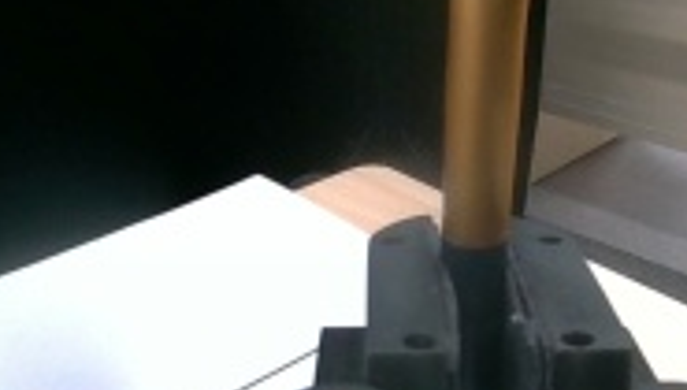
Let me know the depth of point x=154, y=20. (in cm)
90.7 cm

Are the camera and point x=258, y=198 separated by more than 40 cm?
yes

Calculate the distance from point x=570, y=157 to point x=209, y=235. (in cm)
153.6 cm

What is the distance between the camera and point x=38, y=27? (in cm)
83.4 cm

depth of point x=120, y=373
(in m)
0.405 m

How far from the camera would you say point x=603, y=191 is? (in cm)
185.3 cm

